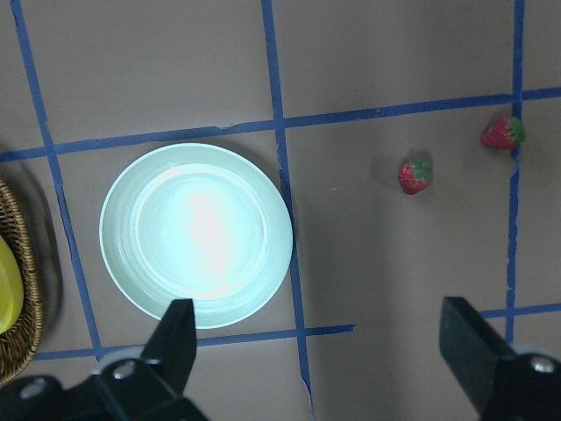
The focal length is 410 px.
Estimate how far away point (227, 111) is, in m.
0.412
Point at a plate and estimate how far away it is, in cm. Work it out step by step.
Position in the image: (195, 227)
Edges: (102, 213), (290, 256)
Apparent size = √((290 − 102)² + (256 − 213)²) = 193 px
Actual size ≈ 19.6 cm
Distance = focal length × actual size ÷ apparent size = 410 × 19.6 ÷ 193 = 41.6 cm
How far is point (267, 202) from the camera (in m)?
0.420
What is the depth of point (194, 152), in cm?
40.4
